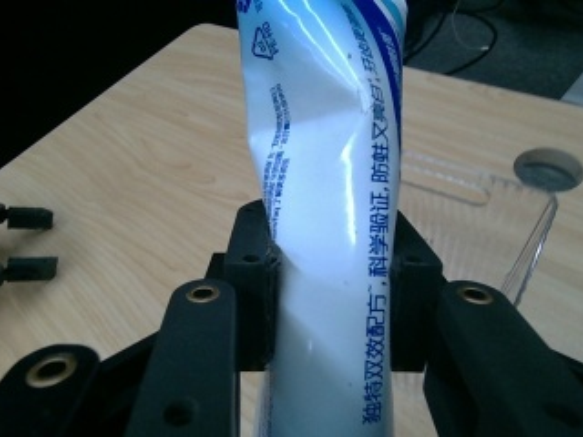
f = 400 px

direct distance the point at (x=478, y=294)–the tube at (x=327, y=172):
1.4 inches.
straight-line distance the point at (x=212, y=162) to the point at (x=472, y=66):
52.1 inches.
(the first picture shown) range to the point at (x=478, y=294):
2.9 inches.
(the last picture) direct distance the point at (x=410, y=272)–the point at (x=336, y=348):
0.8 inches.
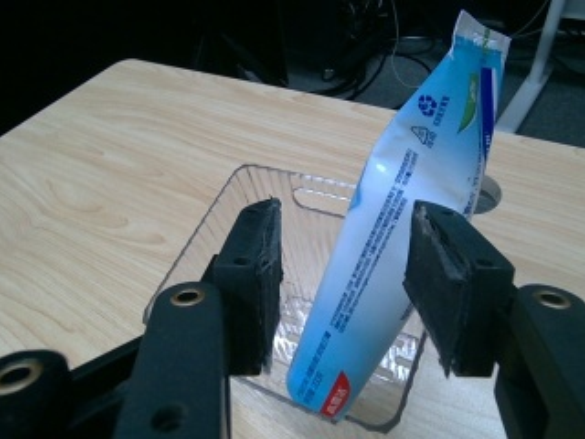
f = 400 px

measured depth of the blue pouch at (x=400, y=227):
5.5 inches.
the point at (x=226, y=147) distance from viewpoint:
16.4 inches.
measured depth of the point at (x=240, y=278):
2.9 inches.
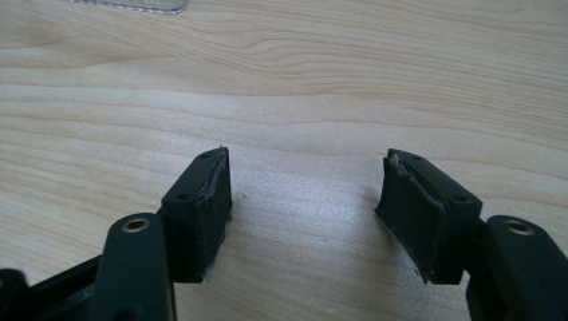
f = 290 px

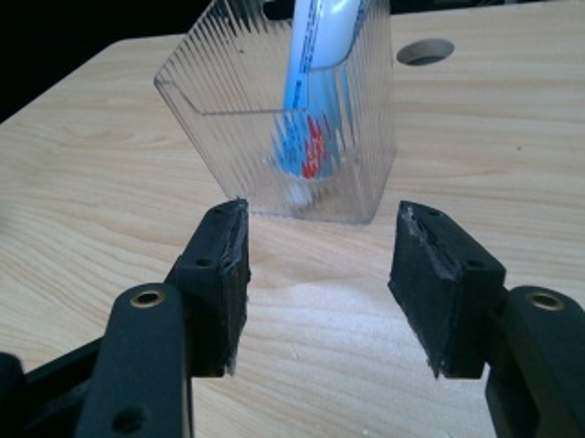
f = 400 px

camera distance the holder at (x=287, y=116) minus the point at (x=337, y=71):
1.0 inches.
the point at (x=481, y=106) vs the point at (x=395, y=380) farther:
The point at (x=481, y=106).
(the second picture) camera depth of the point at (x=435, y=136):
4.7 inches.
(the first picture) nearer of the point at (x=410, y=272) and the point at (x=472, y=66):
The point at (x=410, y=272).
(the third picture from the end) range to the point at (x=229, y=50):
58.5 inches.
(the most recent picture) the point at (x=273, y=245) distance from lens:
9.9 inches.
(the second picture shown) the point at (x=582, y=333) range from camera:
2.3 inches.
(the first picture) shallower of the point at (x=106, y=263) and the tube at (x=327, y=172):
The tube at (x=327, y=172).
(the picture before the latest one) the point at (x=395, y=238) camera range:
4.1 inches.
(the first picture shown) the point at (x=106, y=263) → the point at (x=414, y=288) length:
13.9 inches.
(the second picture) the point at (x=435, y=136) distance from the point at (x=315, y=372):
4.6 inches.
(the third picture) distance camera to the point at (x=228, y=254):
4.0 inches.
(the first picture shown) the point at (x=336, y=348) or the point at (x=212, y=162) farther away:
The point at (x=212, y=162).
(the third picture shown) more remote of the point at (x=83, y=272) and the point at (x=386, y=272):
The point at (x=386, y=272).
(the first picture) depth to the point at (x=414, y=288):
3.0 inches.
